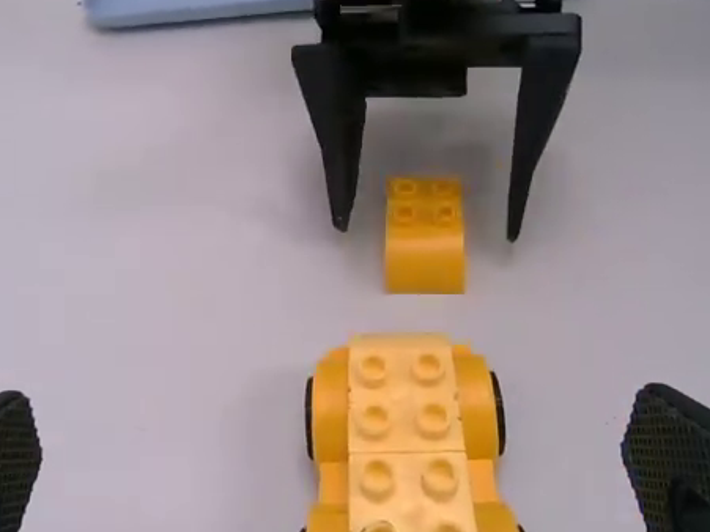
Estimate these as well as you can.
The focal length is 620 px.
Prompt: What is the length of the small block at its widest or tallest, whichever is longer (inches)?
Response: 2.0 inches.

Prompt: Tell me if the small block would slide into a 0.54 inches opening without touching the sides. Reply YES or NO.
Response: NO.

